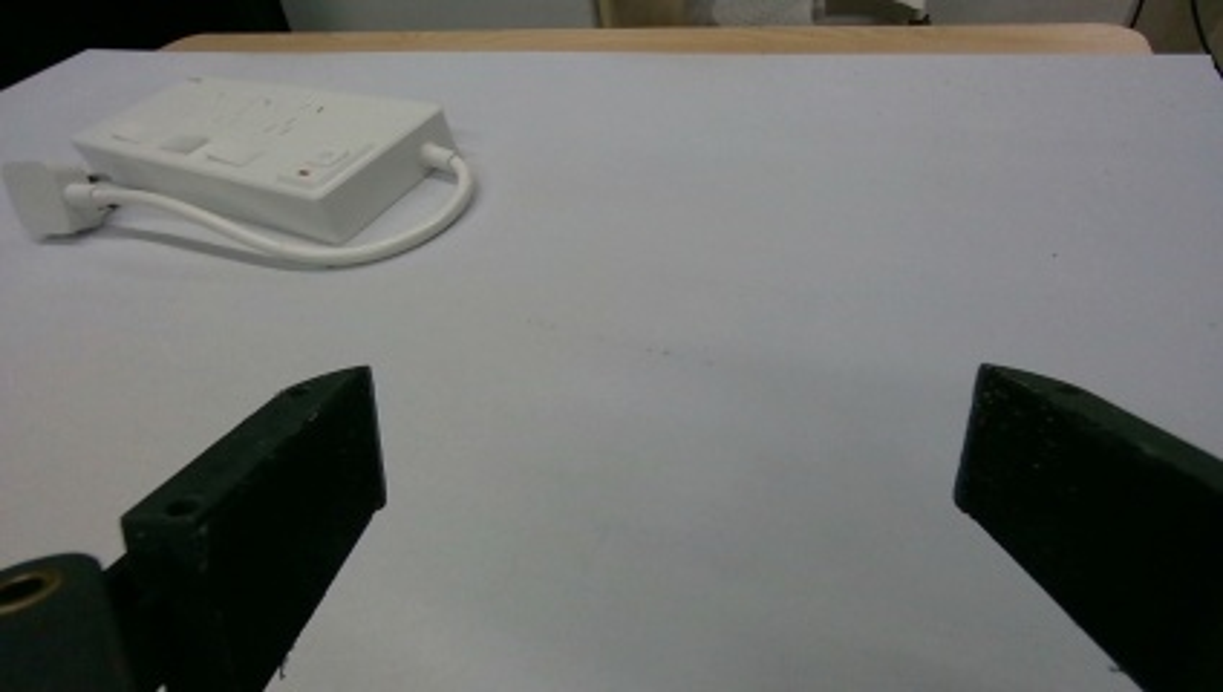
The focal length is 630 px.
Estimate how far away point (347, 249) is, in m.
0.26
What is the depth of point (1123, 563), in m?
0.07
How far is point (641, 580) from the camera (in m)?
0.15
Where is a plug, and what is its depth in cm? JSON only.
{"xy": [53, 214], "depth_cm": 30.8}
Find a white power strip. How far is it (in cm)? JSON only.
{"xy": [295, 160], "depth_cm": 28.7}
